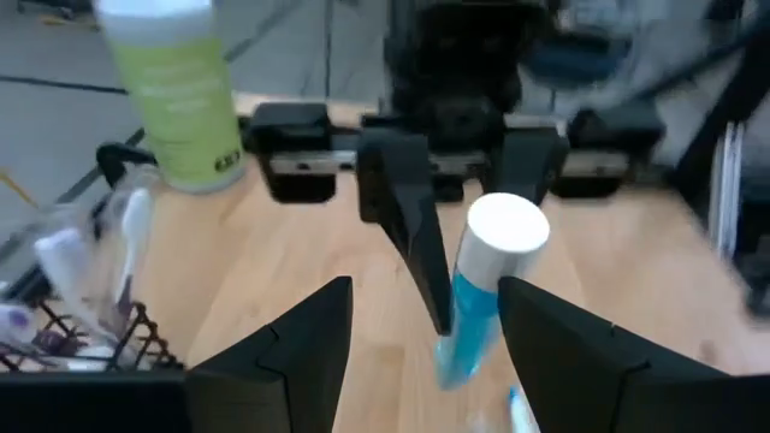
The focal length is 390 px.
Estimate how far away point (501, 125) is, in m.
0.17
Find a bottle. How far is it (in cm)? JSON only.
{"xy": [159, 30], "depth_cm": 35.8}
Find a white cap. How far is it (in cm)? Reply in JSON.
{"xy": [507, 226], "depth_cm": 10.2}
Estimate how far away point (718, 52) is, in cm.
43.2
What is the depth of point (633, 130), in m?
0.17
